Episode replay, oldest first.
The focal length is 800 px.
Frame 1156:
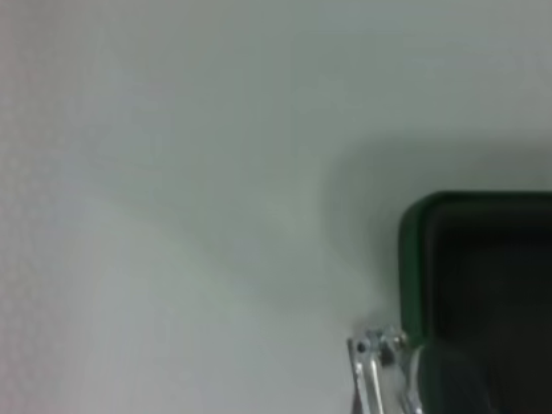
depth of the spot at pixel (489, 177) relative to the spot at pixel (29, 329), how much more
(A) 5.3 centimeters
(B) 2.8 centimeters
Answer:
B
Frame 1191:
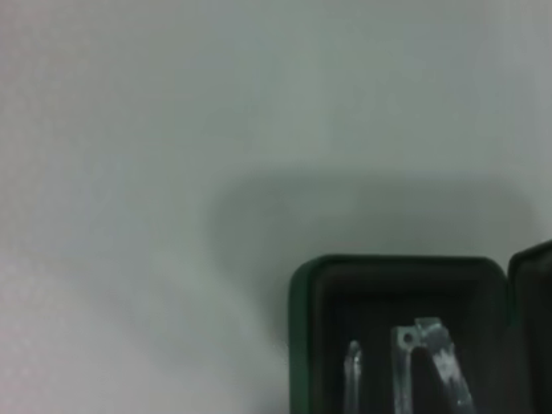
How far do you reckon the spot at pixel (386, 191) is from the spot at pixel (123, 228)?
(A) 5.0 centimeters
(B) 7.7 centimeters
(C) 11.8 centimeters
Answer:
B
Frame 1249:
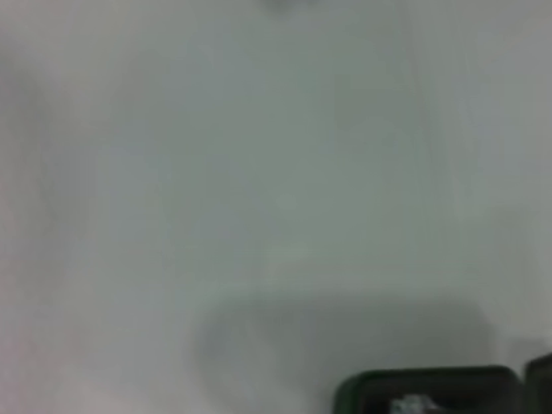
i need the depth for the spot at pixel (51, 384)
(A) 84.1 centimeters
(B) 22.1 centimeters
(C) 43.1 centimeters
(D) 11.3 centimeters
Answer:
B
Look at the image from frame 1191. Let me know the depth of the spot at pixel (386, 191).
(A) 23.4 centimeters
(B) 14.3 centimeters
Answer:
A
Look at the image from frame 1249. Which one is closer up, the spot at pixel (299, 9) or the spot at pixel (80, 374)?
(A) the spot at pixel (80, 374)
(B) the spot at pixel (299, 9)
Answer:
A
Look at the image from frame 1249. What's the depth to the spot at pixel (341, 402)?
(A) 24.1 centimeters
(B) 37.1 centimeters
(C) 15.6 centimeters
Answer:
A
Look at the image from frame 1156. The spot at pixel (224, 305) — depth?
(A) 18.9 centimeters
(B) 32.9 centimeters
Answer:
A
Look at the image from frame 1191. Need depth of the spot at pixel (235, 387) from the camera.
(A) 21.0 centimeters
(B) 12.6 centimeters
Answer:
A
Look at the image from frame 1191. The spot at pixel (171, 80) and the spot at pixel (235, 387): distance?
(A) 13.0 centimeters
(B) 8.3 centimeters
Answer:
B
